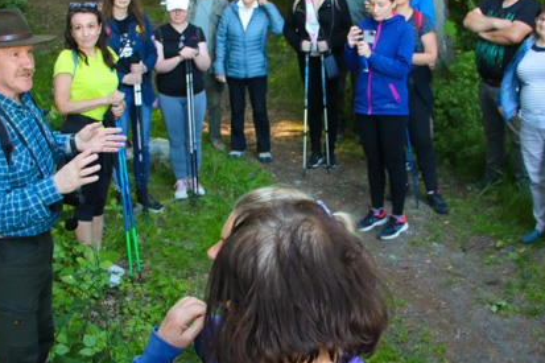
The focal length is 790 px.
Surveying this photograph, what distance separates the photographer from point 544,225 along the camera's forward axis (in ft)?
20.5

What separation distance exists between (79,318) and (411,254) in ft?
9.27

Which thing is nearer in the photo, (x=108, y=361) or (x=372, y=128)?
(x=108, y=361)

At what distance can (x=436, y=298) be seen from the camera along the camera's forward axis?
5541 mm

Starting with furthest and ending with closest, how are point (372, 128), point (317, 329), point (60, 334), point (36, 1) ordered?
point (36, 1) > point (372, 128) > point (60, 334) > point (317, 329)

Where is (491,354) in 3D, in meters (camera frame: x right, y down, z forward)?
(1.35, 1.06, 4.80)

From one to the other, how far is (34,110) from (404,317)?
2.93 meters

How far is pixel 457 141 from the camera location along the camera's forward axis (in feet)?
26.1

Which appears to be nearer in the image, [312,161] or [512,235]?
[512,235]

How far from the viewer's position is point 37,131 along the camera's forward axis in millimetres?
3417

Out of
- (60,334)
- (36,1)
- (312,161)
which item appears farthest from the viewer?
(36,1)

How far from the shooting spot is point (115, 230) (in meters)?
6.34

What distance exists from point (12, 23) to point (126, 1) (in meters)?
3.03

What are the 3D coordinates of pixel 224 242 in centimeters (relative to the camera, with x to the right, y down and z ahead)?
(-10, 12, 160)

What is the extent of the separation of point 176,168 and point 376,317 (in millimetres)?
5849

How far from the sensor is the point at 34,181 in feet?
11.0

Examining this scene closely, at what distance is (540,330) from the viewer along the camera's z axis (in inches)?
198

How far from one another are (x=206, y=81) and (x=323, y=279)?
7.17m

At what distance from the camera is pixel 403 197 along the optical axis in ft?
21.2

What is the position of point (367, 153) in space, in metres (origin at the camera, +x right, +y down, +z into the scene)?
(0.79, -0.23, 6.49)

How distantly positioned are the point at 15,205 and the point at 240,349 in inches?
78.3

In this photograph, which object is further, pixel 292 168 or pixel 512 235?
pixel 292 168

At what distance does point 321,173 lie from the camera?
26.4ft
